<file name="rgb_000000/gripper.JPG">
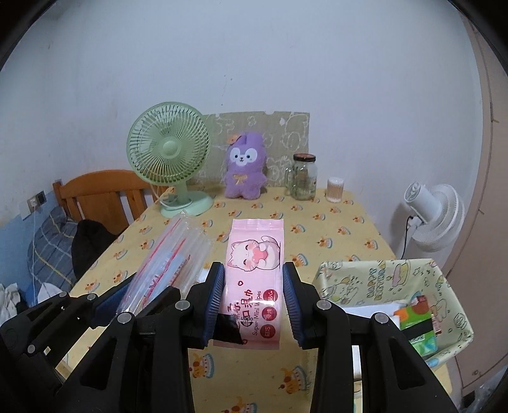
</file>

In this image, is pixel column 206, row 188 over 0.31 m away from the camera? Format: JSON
{"result": true}
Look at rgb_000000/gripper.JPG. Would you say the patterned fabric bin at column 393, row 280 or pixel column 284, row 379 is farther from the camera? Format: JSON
{"result": "patterned fabric bin at column 393, row 280"}
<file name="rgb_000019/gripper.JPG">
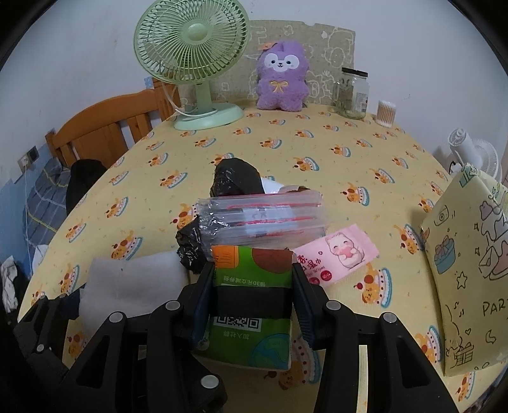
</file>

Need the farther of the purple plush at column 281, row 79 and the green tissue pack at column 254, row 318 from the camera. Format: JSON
{"result": "purple plush"}
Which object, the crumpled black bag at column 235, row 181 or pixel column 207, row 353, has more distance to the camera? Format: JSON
{"result": "crumpled black bag at column 235, row 181"}
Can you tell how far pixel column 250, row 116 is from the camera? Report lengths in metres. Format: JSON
{"result_m": 0.416}
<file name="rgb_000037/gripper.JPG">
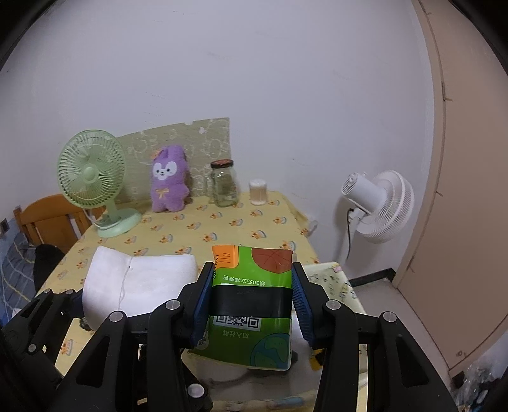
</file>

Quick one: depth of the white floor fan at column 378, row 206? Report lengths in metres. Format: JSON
{"result_m": 0.591}
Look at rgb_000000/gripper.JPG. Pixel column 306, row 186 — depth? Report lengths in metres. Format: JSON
{"result_m": 0.592}
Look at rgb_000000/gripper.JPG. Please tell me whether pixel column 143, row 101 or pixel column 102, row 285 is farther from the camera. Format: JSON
{"result": "pixel column 143, row 101"}
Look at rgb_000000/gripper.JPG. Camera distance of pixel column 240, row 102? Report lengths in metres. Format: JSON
{"result_m": 0.587}
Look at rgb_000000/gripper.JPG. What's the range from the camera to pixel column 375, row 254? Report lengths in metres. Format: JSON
{"result_m": 0.365}
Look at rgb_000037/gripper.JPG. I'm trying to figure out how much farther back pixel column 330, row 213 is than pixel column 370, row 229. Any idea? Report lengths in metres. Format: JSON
{"result_m": 0.214}
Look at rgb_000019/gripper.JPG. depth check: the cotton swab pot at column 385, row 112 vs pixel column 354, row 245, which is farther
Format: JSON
{"result": "cotton swab pot at column 385, row 112"}
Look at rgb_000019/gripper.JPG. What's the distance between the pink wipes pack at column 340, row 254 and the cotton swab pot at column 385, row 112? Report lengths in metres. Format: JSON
{"result_m": 0.493}
